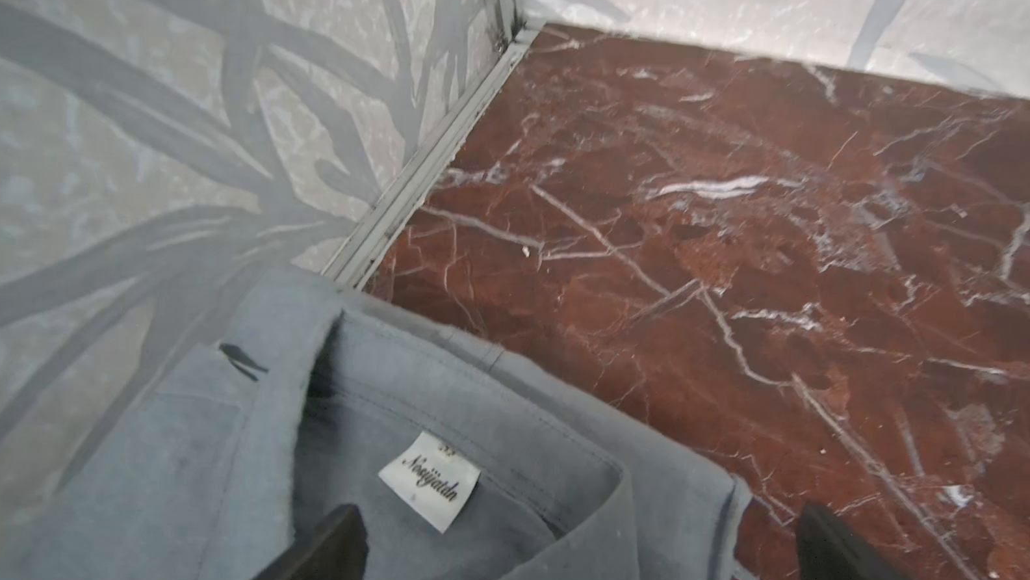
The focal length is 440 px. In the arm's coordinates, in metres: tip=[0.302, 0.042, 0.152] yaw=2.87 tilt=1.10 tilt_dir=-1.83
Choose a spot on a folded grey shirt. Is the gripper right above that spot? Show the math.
Folded grey shirt: pixel (161, 500)
Spot straight below the gripper: (580, 563)
Offset right in the picture ≈ -0.163 m
Offset up in the picture ≈ 0.023 m
Picture right, in the arm's axes = (cos(yaw), sin(yaw)) = (cos(2.87), sin(2.87)) = (-0.963, 0.268)
Picture up, in the arm's axes = (-sin(yaw), cos(yaw)) = (-0.268, -0.963)
Move = offset right · picture right + offset up · picture up = -0.163 · (-0.963, 0.268) + 0.023 · (-0.268, -0.963) = (0.151, -0.066) m
Target = tip + move = (0.302, 0.042) + (0.151, -0.066) = (0.453, -0.024) m
Length of the move = √(0.151² + (-0.066)²) = 0.165 m
Lined up (within 0.02 m)? 0.165 ≥ 0.02, so no
